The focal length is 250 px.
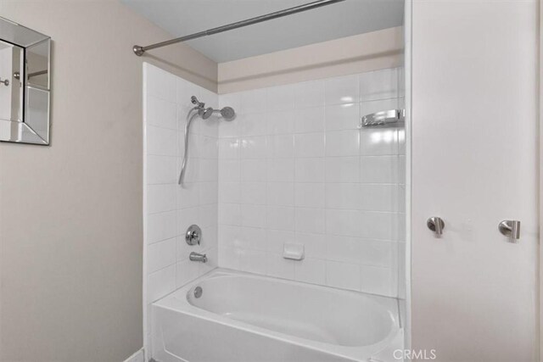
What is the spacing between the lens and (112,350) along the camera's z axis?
1.44 metres

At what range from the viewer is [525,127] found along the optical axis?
85 centimetres

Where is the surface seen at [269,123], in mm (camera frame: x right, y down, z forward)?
(-17, -472, 2082)

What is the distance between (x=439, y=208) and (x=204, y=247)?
5.62ft

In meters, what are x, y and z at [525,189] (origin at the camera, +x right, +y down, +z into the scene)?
(0.85, 0.03, 0.86)

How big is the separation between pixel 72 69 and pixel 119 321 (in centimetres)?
139

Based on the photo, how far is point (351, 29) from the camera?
173cm

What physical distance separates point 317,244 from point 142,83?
1638 mm

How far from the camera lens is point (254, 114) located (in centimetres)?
213

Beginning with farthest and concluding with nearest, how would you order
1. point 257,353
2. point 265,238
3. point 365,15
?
1. point 265,238
2. point 365,15
3. point 257,353

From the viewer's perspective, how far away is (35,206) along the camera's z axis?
1.11 meters

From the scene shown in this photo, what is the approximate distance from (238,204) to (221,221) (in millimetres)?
234

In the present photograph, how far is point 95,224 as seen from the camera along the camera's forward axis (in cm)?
135

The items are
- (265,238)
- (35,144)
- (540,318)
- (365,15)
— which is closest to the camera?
(540,318)

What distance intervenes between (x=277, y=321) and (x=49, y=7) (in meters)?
2.28

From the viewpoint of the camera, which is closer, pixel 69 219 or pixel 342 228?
pixel 69 219

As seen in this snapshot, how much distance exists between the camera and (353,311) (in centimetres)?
175

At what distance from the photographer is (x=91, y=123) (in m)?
1.32

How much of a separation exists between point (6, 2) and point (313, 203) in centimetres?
188

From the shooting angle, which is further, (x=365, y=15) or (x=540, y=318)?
(x=365, y=15)

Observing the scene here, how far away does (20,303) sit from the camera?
1.07m

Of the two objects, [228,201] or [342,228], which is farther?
[228,201]

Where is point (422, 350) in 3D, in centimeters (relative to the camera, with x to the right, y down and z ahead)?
(59, 66, 99)
